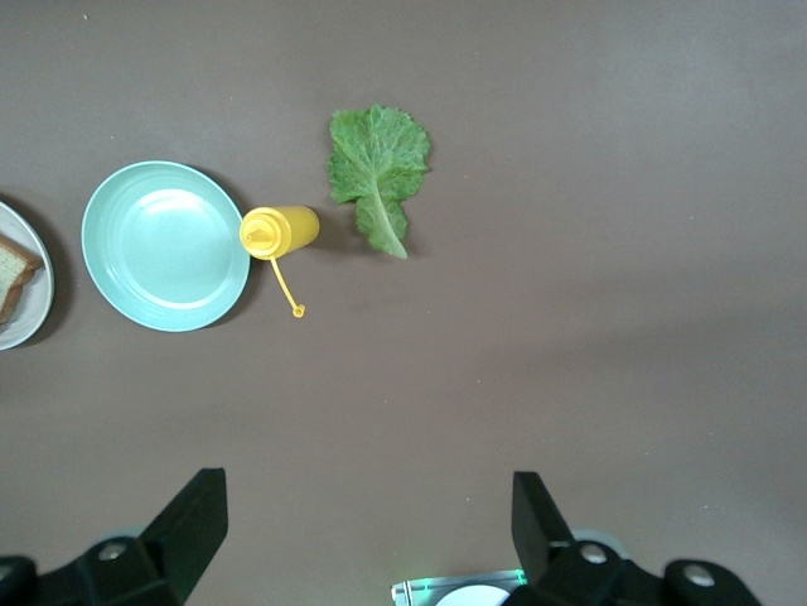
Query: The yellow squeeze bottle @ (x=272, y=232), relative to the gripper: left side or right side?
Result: left
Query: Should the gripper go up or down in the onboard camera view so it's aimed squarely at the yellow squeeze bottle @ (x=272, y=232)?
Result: up
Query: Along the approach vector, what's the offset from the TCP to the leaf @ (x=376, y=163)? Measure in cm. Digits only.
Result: 40
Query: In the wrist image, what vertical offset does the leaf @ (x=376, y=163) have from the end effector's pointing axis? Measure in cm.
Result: 17 up
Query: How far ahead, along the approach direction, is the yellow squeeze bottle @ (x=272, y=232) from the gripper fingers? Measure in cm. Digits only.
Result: 28
